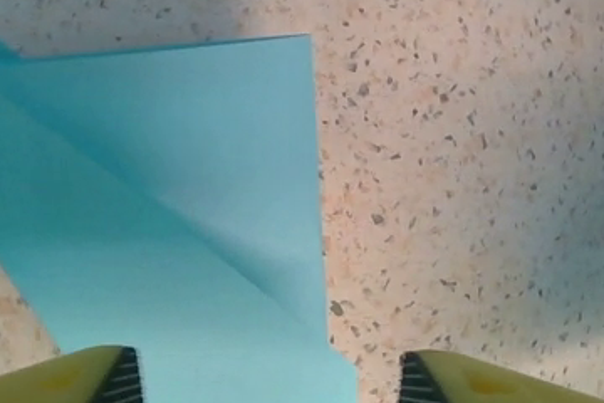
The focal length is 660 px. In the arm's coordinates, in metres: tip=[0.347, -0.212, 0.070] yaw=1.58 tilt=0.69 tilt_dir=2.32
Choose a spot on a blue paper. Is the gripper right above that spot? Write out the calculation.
Blue paper: at (136, 185)
Spot straight below the gripper: (145, 296)
Offset right in the image: about -0.002 m
Offset up in the image: about 0.024 m
Image right, in the arm's axes = (cos(yaw), sin(yaw)) = (cos(1.58), sin(1.58)) = (-0.009, 1.000)
Image up, in the arm's axes = (-sin(yaw), cos(yaw)) = (-1.000, -0.009)
Move = offset right * image right + offset up * image up = -0.002 * (-0.009, 1.000) + 0.024 * (-1.000, -0.009) = (-0.024, -0.002) m
Goal = tip + move = (0.347, -0.212) + (-0.024, -0.002) = (0.323, -0.214) m
Distance to move = sqrt((-0.024)^2 + (-0.002)^2) = 0.024 m
Lined up (within 0.02 m)? 0.024 >= 0.02, so no
